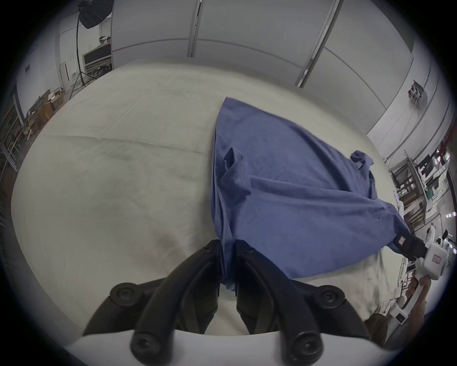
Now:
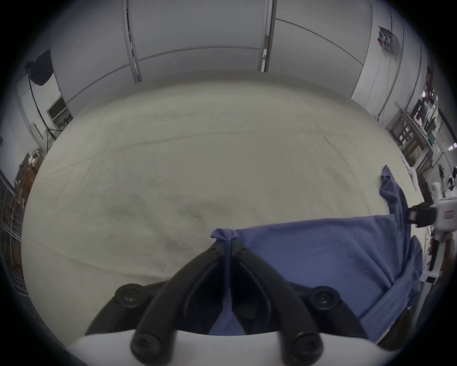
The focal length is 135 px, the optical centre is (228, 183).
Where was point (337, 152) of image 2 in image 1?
[340, 152]
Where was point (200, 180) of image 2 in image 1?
[267, 128]
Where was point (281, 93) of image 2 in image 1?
[311, 108]
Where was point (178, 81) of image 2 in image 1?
[237, 71]
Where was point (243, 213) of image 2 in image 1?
[289, 149]
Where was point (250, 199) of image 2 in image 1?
[292, 145]
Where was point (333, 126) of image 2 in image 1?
[341, 139]
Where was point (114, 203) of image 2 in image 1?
[207, 118]
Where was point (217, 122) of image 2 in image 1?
[273, 107]
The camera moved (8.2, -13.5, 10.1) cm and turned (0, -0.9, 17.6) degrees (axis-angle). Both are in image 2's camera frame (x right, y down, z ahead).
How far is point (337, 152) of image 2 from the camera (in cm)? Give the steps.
Same point in image 1: (340, 152)
Lens distortion: too large to triangulate
Depth by eye ≈ 21.1 cm
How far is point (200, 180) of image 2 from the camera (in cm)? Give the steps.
Same point in image 1: (267, 128)
Lens distortion: too large to triangulate
Depth by eye ≈ 16.4 cm
